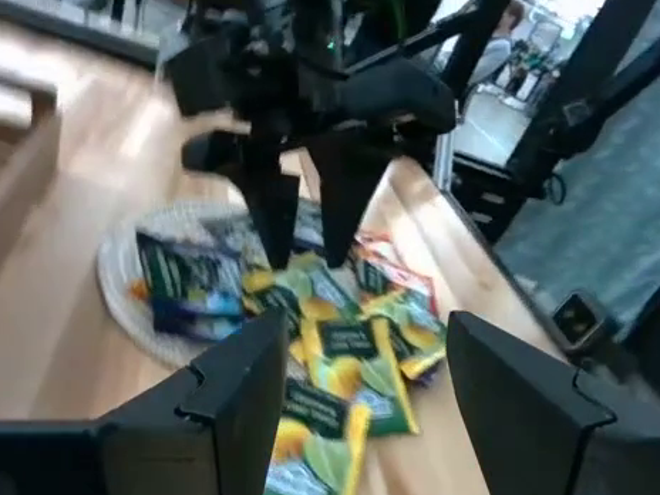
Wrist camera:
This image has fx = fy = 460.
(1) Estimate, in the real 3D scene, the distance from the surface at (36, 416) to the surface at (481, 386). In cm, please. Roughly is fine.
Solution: 20 cm
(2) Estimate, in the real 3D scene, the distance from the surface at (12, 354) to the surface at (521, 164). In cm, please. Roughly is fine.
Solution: 85 cm
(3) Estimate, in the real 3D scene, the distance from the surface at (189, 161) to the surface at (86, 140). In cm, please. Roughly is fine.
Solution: 16 cm
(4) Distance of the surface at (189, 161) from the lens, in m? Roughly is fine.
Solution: 0.32 m
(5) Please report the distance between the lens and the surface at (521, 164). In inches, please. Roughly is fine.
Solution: 34 in
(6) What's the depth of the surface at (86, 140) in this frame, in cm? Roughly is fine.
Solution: 42 cm
